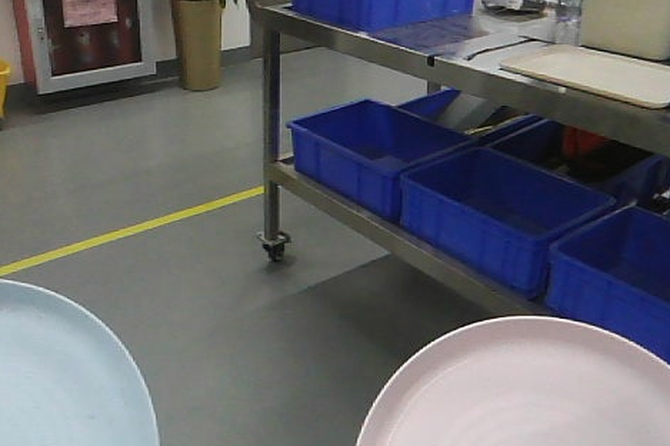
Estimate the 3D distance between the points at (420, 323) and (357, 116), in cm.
68.9
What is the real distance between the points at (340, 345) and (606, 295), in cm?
82.7
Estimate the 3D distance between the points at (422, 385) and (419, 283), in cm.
200.6
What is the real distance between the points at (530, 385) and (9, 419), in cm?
26.7
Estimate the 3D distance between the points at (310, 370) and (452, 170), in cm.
67.1
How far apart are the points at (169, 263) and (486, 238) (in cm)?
120.9
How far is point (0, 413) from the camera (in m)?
0.36
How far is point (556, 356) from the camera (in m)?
0.36
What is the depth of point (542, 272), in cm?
160.0
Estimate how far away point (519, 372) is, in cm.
36.6
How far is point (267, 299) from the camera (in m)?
2.25
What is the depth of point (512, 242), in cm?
161.8
